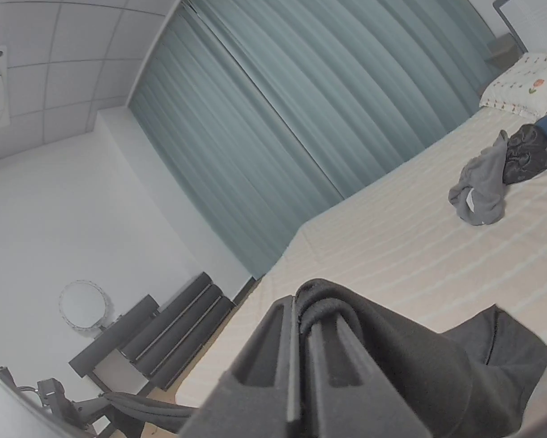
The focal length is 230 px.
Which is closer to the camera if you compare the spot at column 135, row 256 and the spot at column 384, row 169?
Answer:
The spot at column 384, row 169
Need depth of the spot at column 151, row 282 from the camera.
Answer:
Roughly 2.50 meters
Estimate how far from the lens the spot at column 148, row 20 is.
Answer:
Roughly 1.66 meters
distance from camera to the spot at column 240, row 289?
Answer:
Roughly 2.86 meters
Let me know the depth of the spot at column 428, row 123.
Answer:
Roughly 1.34 meters
